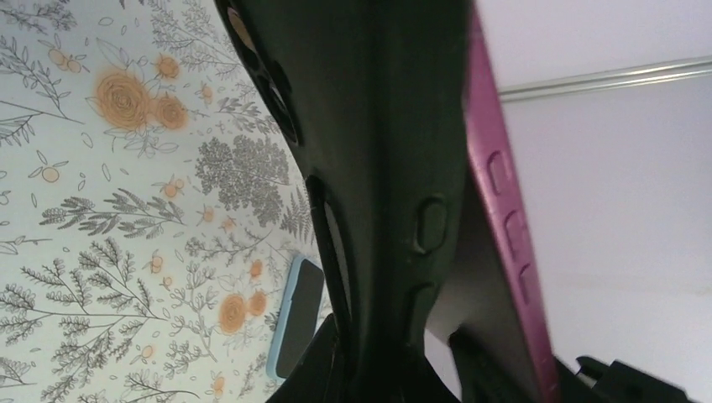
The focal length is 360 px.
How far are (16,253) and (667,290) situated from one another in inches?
36.29

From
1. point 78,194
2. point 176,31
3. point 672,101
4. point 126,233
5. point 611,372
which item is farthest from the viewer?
point 672,101

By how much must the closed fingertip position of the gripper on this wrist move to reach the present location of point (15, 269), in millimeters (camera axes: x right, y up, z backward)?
(-202, -6, -115)

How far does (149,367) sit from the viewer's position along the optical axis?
0.931ft

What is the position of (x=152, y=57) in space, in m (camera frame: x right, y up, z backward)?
(-0.171, 0.119, -0.300)

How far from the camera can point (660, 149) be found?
71.2 centimetres

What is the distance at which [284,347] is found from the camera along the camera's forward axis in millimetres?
430

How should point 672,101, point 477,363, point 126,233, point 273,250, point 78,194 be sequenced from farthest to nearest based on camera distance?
1. point 672,101
2. point 273,250
3. point 126,233
4. point 78,194
5. point 477,363

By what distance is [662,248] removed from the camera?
0.688 meters

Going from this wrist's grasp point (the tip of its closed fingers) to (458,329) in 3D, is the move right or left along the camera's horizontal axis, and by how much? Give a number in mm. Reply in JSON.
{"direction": "right", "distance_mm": 29}

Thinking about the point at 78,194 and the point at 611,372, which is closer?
the point at 611,372

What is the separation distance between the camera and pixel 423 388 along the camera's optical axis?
0.185ft

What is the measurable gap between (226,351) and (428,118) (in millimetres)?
379

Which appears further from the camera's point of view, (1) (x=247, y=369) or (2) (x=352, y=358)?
(1) (x=247, y=369)

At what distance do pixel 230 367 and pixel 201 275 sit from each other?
0.339ft

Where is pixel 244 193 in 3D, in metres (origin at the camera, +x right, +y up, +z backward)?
(-0.123, 0.008, -0.398)

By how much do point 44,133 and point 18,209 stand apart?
5.0 cm

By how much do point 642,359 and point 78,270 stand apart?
883 millimetres

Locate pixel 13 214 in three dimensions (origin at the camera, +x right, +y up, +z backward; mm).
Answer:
(-201, -8, -211)

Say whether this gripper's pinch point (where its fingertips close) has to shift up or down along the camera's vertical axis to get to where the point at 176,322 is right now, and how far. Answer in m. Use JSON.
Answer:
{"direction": "down", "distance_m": 0.070}

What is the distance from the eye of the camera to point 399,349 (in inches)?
2.66

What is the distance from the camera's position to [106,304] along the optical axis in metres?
0.256

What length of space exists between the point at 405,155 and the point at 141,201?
0.295m

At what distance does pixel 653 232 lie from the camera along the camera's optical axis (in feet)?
2.289

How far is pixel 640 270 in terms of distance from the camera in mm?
698

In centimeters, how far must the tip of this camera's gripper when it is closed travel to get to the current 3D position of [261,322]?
35.3
